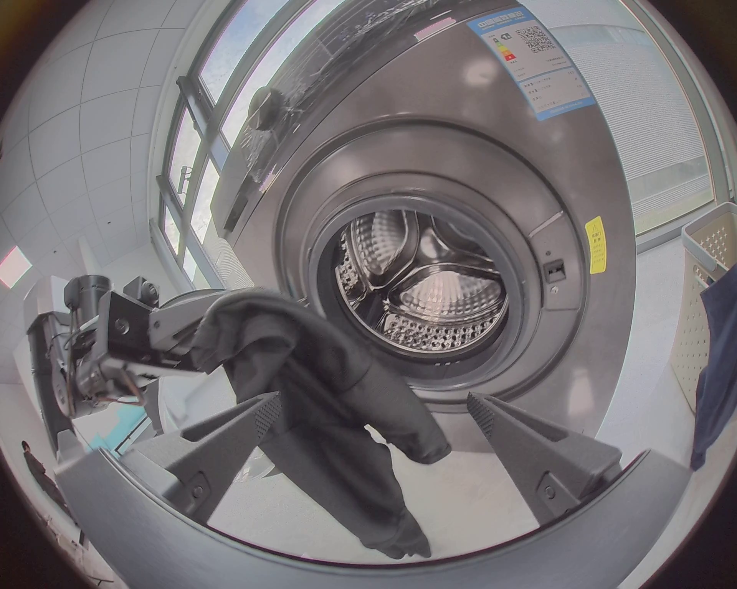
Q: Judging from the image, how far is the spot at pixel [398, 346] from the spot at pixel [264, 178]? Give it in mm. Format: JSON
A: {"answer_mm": 396}
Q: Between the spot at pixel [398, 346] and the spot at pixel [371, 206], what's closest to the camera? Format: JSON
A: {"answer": "spot at pixel [371, 206]"}
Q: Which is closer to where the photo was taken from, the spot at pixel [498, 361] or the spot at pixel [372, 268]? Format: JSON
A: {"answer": "spot at pixel [498, 361]"}
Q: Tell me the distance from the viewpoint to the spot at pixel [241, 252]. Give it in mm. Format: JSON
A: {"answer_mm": 373}
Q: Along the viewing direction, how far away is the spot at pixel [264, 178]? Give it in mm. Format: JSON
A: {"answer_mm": 243}
